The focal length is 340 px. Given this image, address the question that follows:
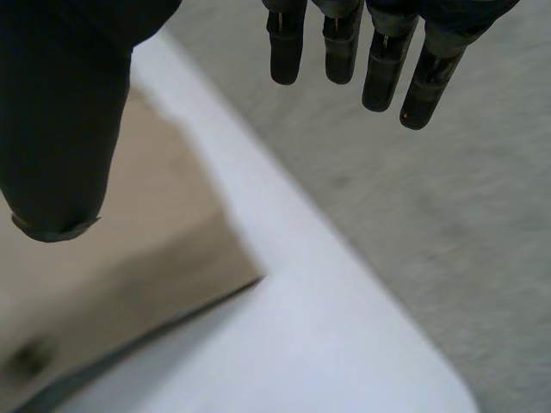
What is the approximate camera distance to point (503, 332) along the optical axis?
552mm

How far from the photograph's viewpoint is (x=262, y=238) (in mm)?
455

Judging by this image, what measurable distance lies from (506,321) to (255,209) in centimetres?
44.9

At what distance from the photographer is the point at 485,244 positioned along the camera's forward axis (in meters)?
0.54

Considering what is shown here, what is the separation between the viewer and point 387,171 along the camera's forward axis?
57.8 centimetres

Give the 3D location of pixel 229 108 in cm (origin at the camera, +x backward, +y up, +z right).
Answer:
(-68.0, 19.0, -8.6)

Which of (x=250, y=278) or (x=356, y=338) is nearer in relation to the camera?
(x=250, y=278)

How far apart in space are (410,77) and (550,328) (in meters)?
0.45

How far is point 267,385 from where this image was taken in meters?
0.31

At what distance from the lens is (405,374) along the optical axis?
47.7 centimetres

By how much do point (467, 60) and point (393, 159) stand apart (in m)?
0.18

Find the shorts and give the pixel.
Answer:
(112, 249)

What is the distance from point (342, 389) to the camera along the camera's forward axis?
1.210 feet

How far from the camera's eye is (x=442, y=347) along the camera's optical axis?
23.66 inches

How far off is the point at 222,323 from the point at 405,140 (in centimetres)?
41.6

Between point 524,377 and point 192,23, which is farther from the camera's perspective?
point 192,23

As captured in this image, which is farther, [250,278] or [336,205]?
[336,205]

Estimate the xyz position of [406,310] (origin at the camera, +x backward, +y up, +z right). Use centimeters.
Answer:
(-61.6, -19.4, 24.5)
